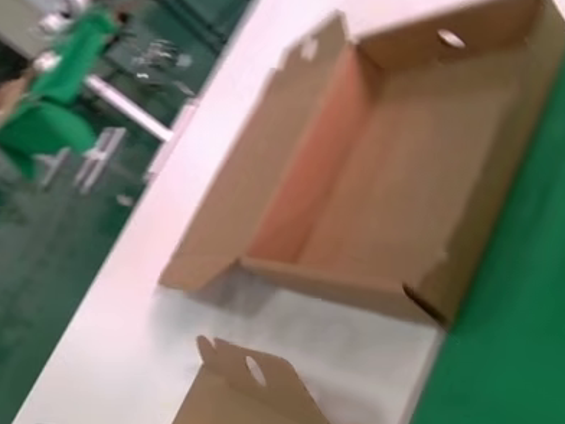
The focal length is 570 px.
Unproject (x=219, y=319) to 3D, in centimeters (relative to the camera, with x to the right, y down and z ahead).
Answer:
(-6.4, 10.8, 56.5)

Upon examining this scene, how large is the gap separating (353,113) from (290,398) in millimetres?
288

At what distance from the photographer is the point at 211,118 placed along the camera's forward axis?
0.86 m

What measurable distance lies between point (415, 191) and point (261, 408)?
8.21 inches

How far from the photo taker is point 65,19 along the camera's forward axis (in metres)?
2.46

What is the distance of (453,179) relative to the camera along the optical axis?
44.1 cm

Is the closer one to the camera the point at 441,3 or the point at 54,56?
the point at 441,3

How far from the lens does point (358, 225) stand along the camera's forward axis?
490 millimetres

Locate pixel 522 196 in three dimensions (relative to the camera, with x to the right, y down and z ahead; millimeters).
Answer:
(160, -10, 397)

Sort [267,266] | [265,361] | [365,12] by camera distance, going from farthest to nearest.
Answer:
[365,12] → [267,266] → [265,361]

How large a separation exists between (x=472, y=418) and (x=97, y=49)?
2591mm

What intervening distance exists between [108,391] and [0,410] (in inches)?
107.85

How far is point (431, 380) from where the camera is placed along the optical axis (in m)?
0.37

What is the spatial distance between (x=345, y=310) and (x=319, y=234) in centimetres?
9.1

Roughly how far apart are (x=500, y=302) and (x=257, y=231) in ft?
0.70

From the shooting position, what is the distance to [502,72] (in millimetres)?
461

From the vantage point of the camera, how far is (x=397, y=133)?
1.691ft

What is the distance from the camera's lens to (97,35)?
2.54 meters

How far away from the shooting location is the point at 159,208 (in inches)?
32.24

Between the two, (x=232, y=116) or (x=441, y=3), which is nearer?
(x=441, y=3)

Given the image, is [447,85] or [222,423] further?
[447,85]

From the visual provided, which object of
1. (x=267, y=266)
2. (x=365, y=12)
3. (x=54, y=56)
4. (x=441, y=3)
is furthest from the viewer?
(x=54, y=56)

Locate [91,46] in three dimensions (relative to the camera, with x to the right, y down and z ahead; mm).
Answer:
(-879, -760, 2537)
